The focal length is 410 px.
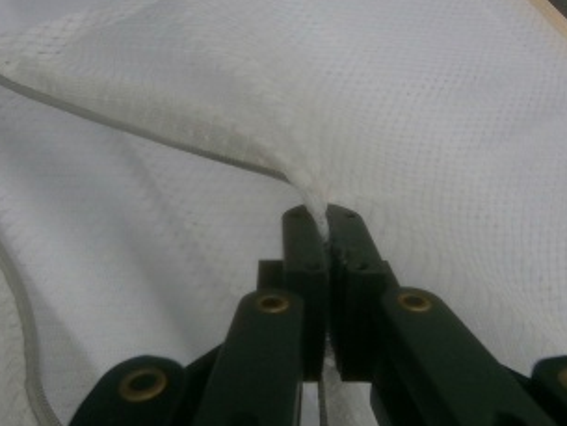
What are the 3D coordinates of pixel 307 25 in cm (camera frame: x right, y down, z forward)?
(1.6, -12.5, 26.7)

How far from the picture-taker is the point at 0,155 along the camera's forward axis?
0.184 metres

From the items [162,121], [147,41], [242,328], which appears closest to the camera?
[242,328]

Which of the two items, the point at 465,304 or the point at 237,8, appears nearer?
the point at 465,304

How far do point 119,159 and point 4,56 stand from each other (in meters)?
0.073

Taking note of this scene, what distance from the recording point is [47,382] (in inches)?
6.07

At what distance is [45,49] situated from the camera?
20.4 cm

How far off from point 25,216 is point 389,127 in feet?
0.658

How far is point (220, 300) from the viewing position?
18.2 centimetres

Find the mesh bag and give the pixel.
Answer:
[445,127]

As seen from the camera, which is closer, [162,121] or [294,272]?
[294,272]

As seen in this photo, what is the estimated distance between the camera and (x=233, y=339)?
2.42 inches

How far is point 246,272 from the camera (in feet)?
0.626

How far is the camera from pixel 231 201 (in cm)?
20.4

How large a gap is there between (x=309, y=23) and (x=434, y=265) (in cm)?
17.5

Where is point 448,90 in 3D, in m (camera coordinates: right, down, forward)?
(0.112, -0.083, 0.274)

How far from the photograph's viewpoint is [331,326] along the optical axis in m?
0.086
